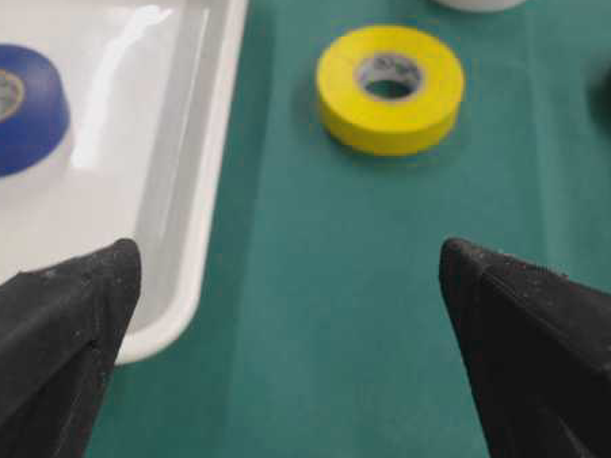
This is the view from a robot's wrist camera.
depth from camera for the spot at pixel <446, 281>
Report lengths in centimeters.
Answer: roughly 15.8 cm
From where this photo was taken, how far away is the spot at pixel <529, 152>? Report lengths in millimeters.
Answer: roughly 440 mm
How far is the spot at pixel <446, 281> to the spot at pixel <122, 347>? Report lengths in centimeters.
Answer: roughly 19.6 cm
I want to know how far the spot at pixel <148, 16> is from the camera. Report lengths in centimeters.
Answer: roughly 48.9 cm
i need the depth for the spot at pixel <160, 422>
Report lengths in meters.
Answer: roughly 0.353 m
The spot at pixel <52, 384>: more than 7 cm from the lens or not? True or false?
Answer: true
